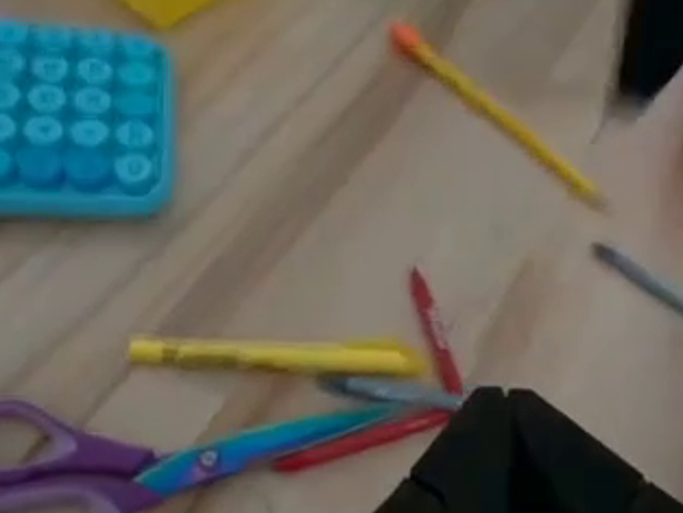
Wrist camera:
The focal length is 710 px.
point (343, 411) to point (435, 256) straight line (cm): 10.7
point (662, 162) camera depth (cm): 46.0
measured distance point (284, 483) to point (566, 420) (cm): 24.5
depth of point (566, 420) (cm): 8.8
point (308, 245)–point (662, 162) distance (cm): 25.5
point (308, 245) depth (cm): 37.9
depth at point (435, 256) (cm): 38.9
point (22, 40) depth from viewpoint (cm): 37.8
